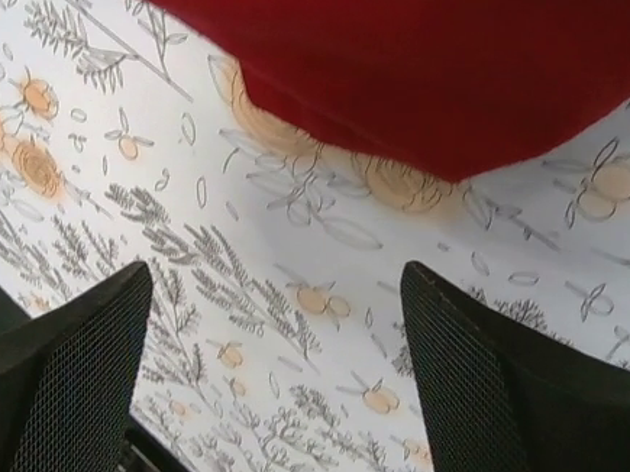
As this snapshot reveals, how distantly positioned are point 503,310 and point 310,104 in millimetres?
84

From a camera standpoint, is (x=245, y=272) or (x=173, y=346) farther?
(x=173, y=346)

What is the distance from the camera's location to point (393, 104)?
132mm

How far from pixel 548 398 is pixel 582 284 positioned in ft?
0.310

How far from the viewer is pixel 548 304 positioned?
6.45 inches

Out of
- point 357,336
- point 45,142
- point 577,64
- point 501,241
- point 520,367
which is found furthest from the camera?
point 45,142

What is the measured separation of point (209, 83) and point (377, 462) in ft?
0.541

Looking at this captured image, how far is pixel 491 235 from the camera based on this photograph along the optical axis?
16.0 centimetres

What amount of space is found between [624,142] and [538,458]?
3.43 inches

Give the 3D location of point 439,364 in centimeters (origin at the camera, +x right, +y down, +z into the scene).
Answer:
(2.5, 2.6, 11.9)

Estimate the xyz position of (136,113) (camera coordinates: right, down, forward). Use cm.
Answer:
(-6.4, -4.4, 19.9)

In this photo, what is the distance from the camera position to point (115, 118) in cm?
20.5

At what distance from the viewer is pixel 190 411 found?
0.955ft

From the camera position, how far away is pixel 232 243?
0.211 m

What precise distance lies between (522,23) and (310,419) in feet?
0.606

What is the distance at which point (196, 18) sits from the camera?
12.9cm

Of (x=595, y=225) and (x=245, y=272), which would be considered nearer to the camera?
(x=595, y=225)

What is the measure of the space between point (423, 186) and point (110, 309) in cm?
9.1

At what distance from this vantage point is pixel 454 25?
0.112m

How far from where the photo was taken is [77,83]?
204mm

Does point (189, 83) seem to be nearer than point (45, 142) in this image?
Yes

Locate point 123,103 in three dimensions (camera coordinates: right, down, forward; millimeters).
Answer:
(-69, -48, 199)

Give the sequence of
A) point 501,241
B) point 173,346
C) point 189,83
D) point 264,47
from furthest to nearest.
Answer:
point 173,346 → point 189,83 → point 501,241 → point 264,47
